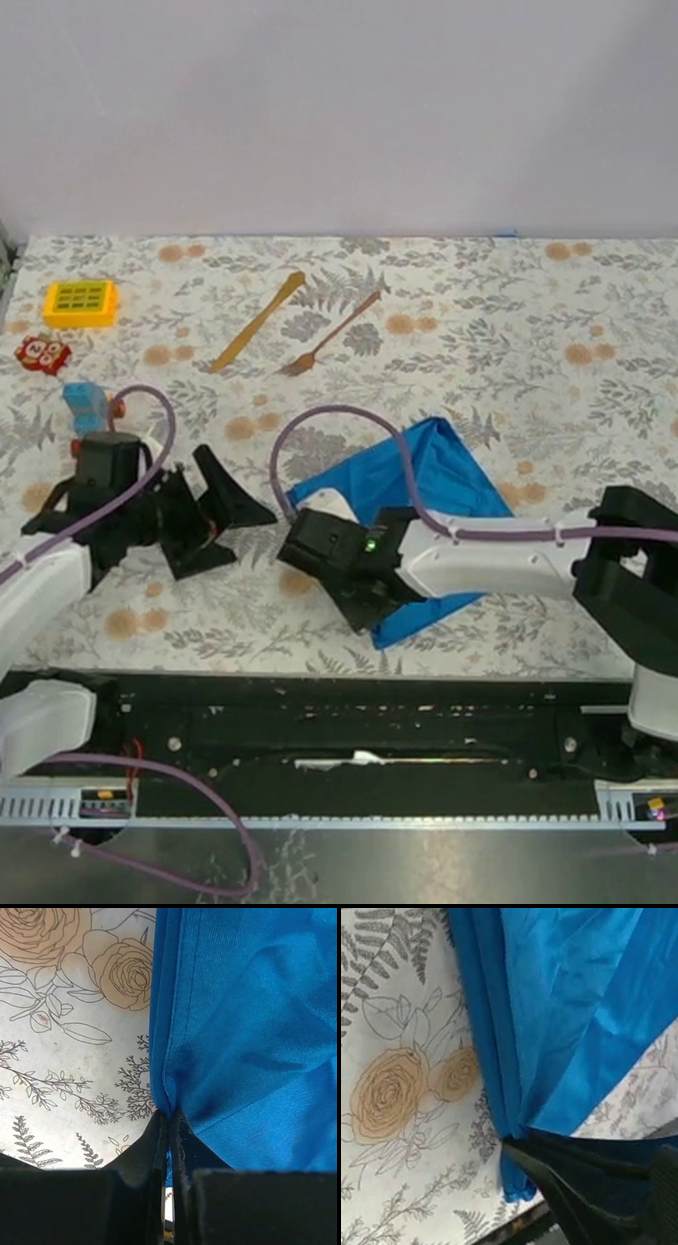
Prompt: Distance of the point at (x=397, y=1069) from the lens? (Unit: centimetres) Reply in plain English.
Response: 22.5cm, roughly.

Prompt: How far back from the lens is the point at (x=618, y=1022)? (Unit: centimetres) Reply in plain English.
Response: Estimated at 36.9cm.

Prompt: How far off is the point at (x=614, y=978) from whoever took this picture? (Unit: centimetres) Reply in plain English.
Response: It's about 34.0cm away.

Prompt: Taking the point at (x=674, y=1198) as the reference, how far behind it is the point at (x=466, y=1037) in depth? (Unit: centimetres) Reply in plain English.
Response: Around 12.3cm deeper.

